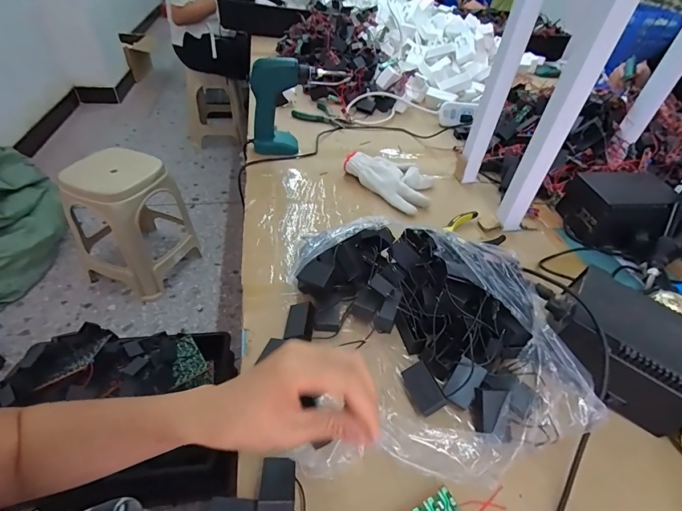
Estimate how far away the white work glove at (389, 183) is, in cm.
69.2
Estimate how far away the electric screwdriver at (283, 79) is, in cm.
71.2
